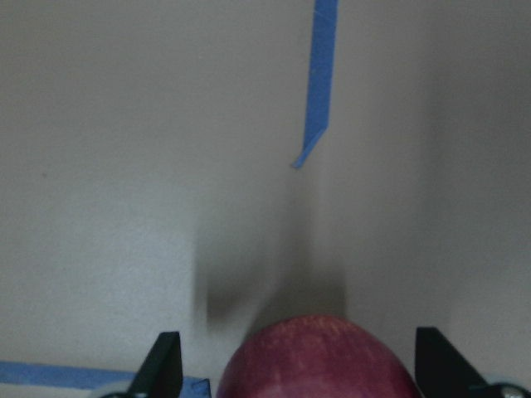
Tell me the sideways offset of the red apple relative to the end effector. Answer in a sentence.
It's 0.003 m right.

